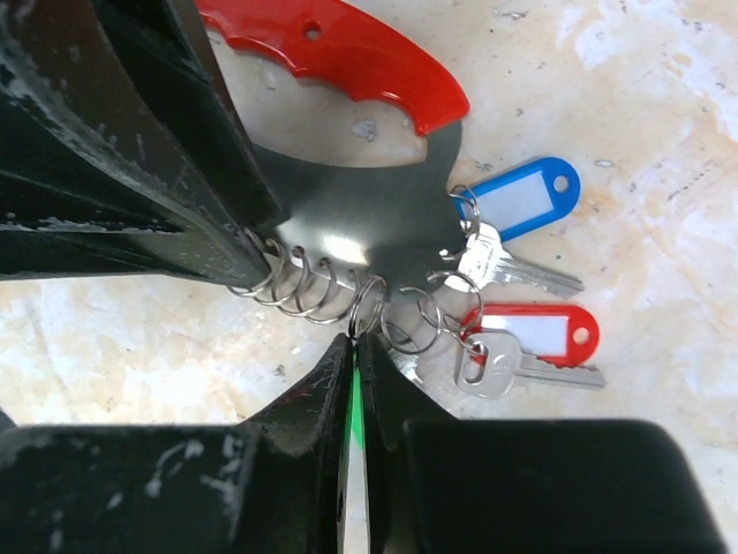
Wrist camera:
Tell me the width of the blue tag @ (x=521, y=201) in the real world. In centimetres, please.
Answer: 2.2 cm
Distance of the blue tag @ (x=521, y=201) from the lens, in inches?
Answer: 6.2 in
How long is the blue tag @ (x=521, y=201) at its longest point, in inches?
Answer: 1.4 in
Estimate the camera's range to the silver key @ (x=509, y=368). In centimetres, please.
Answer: 16.0 cm
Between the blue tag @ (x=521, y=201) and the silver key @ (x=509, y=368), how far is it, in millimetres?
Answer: 59 mm
